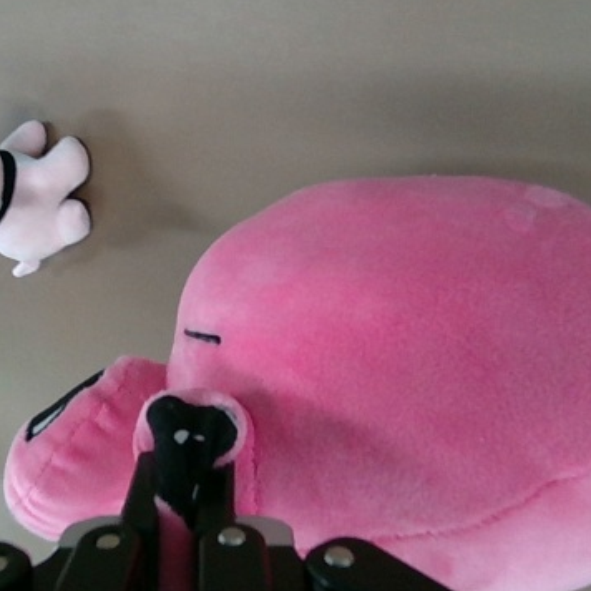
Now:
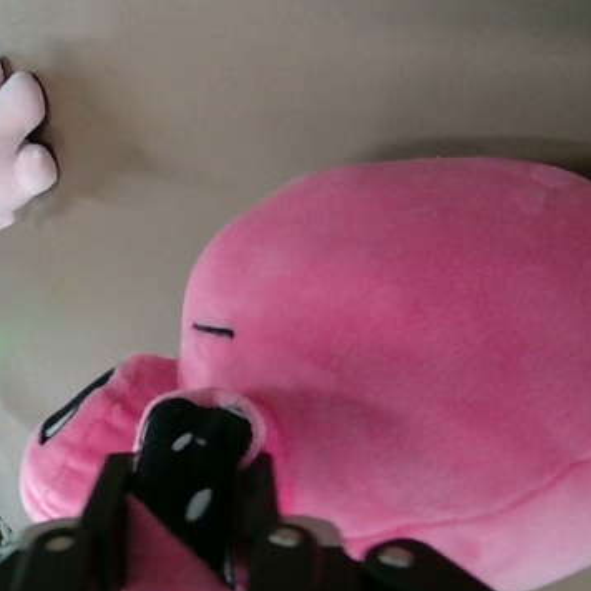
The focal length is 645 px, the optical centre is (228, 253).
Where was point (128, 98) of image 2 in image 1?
[179, 165]
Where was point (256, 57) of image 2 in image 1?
[308, 140]
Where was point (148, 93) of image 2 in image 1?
[200, 162]
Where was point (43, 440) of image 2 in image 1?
moved
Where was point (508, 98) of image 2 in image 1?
[511, 181]
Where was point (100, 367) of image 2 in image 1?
hidden
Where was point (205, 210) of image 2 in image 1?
hidden
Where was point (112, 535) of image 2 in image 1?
on the gripper
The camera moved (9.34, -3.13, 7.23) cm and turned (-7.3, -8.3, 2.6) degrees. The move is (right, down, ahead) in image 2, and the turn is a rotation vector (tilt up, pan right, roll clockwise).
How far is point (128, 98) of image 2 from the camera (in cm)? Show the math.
In image 1: (179, 165)
Lens distortion: small
Without the rotation = (179, 165) rotated by (7.3, 8.3, -2.6) degrees = (267, 80)
Parallax in x = 267 - 128 = 139 px
Pixels from centre = 267 - 228 = 39 px
Depth = (focal length * move right - pixels from centre * move ahead) / parallax = (645 * 9.34 - 39 * 7.23) / 139 = (6024.3 - 281.97) / 139 = 5742.33 / 139 = 41.3 cm
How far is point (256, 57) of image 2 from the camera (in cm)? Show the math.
In image 1: (308, 140)
Lens distortion: small
Without the rotation = (308, 140) rotated by (7.3, 8.3, -2.6) degrees = (402, 42)
Parallax in x = 402 - 256 = 146 px
Pixels from centre = 402 - 228 = 174 px
Depth = (focal length * move right - pixels from centre * move ahead) / parallax = (645 * 9.34 - 174 * 7.23) / 146 = (6024.3 - 1258.02) / 146 = 4766.28 / 146 = 32.6 cm
